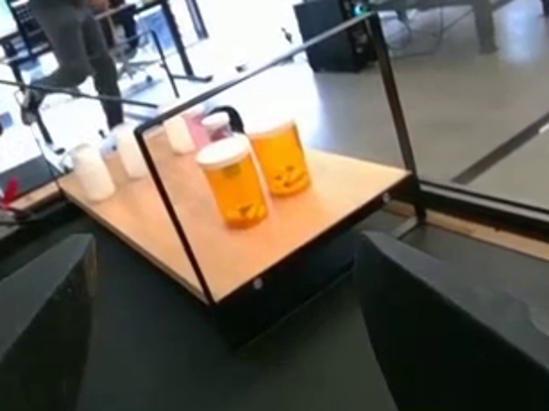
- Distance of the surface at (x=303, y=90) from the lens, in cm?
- Around 376.9 cm.
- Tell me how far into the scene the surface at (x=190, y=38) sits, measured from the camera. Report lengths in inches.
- Around 162.8 in.
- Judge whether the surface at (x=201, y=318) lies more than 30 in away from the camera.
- Nope.
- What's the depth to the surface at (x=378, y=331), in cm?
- Around 10.1 cm.
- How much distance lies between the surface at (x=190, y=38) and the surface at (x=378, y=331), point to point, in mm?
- Around 4270 mm.
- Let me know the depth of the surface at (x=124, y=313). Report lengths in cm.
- Around 51.5 cm.
